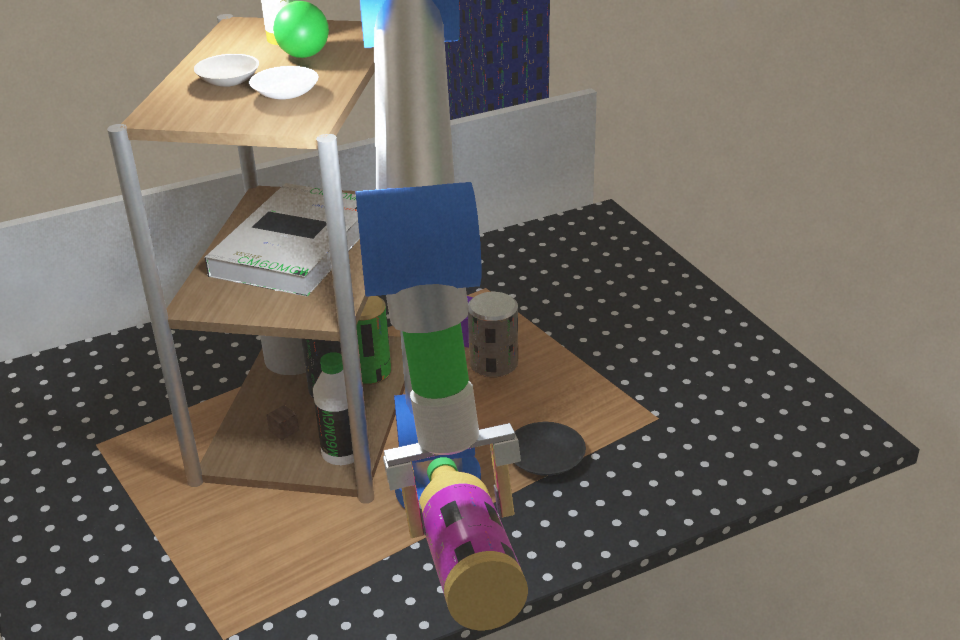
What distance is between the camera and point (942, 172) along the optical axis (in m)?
3.499

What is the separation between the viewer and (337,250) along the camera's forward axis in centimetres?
129.4

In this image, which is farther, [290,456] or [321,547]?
[290,456]

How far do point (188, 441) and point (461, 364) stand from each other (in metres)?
0.646

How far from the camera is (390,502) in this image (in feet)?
4.964

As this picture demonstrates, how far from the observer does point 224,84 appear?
1.333 metres

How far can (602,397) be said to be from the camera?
1682mm

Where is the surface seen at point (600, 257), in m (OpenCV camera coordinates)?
(0.209, -0.108, 2.003)

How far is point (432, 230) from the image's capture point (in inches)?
35.73

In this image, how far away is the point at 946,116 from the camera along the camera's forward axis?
3.821 m

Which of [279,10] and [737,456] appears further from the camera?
[737,456]

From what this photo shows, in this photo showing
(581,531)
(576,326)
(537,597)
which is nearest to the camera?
(537,597)

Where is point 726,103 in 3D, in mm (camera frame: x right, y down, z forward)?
(841, -739, 3951)

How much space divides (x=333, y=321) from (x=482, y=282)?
0.589 meters

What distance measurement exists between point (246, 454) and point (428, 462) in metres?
0.279

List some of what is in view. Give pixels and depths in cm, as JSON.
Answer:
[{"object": "bowl", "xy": [284, 82], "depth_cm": 134.3}]

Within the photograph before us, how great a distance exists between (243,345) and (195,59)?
53.4 centimetres

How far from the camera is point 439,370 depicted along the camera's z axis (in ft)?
3.186
